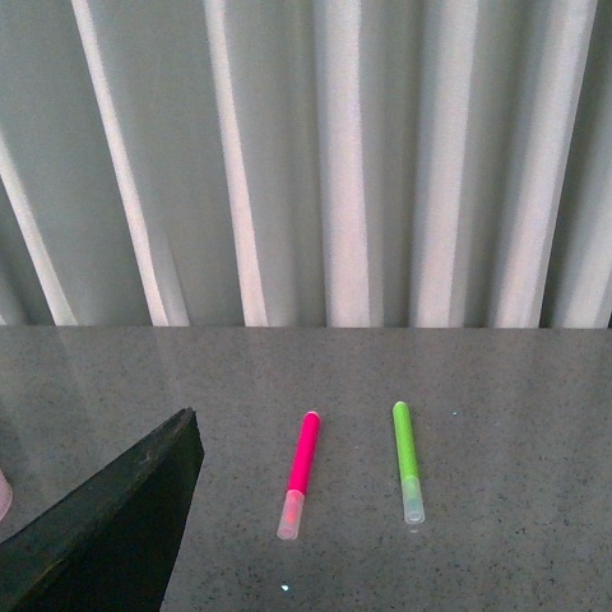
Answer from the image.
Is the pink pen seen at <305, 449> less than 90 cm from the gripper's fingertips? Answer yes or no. Yes.
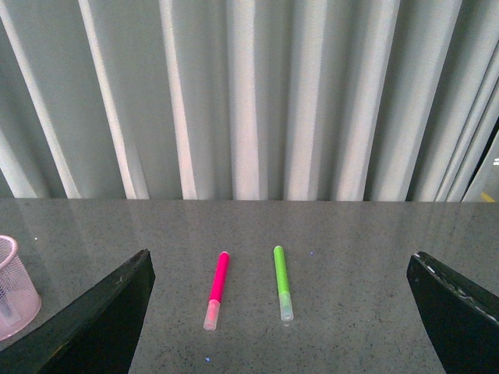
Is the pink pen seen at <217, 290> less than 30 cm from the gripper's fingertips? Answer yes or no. No.
